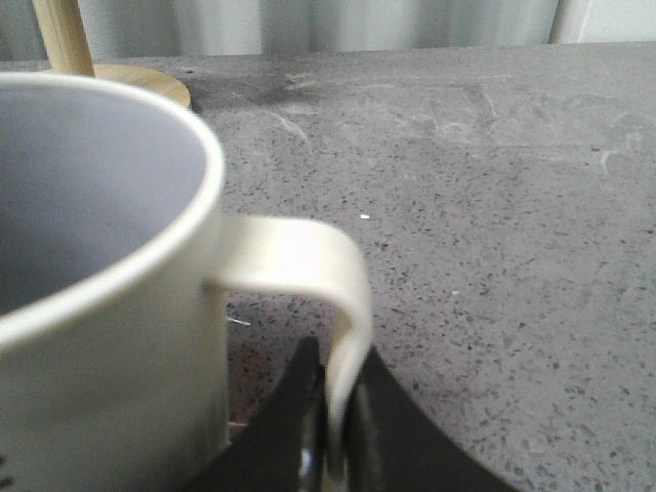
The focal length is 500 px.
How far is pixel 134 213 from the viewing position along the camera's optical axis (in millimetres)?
110

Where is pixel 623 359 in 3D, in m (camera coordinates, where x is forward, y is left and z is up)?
(0.173, -0.101, -0.042)

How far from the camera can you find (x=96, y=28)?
420mm

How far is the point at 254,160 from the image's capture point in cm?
28.1

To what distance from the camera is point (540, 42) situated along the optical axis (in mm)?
475

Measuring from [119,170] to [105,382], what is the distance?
5.6 centimetres

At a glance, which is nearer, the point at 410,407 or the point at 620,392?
the point at 410,407

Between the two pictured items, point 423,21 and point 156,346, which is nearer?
point 156,346

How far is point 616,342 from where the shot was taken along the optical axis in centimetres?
17.9

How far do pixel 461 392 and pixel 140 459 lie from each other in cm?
10.9

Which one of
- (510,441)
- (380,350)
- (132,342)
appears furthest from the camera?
(380,350)

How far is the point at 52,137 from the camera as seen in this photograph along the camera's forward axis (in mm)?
106

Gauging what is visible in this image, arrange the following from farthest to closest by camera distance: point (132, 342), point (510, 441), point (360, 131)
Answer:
point (360, 131) → point (510, 441) → point (132, 342)

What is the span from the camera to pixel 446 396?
0.522 feet

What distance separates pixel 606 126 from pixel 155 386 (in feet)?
1.105

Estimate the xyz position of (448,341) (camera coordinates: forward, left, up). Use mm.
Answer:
(177, -43, -38)

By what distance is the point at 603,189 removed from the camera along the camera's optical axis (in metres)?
0.263

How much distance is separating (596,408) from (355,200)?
13.5 centimetres

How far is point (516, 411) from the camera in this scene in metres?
0.155

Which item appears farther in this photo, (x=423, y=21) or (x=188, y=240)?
(x=423, y=21)

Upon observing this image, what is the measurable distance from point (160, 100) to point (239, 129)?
0.722 ft

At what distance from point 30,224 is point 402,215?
0.532 ft

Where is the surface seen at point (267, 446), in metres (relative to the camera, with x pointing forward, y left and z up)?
(0.072, 0.008, -0.030)
